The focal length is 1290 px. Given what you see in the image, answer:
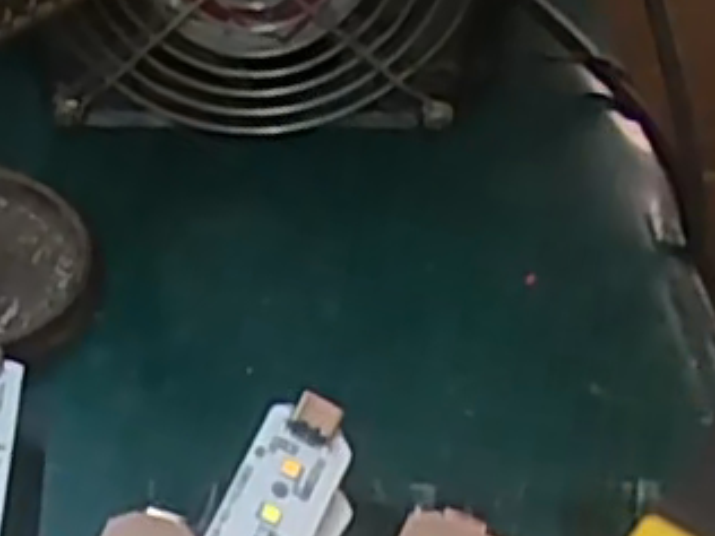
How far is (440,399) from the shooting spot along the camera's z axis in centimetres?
30.1

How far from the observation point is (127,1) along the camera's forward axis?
327 mm

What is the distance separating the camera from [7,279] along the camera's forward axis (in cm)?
31.6

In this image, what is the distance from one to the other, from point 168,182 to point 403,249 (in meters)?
0.068

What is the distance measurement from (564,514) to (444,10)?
0.133 meters

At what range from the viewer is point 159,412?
0.291 meters

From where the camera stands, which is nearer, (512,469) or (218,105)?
(512,469)

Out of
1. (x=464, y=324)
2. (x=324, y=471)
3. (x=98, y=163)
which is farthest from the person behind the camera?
(x=98, y=163)

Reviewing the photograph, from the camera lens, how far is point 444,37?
344 millimetres

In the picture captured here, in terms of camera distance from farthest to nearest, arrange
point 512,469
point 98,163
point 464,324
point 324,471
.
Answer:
1. point 98,163
2. point 464,324
3. point 512,469
4. point 324,471

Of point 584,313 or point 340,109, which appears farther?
point 340,109

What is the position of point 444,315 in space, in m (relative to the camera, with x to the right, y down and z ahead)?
(0.021, 0.012, 0.322)

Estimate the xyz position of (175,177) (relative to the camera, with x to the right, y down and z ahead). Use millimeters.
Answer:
(-50, -25, 352)

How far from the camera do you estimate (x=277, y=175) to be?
0.358 metres

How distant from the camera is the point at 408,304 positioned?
0.324m

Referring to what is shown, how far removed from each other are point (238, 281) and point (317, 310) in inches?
0.84

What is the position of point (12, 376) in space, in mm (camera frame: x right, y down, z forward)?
(-76, 24, 277)

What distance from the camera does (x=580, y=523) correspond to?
27.9cm

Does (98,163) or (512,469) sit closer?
(512,469)

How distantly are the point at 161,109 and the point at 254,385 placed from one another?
0.097 meters

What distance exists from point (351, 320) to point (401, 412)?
0.101ft

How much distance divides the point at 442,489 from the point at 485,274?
69 mm

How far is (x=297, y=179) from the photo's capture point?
1.165ft
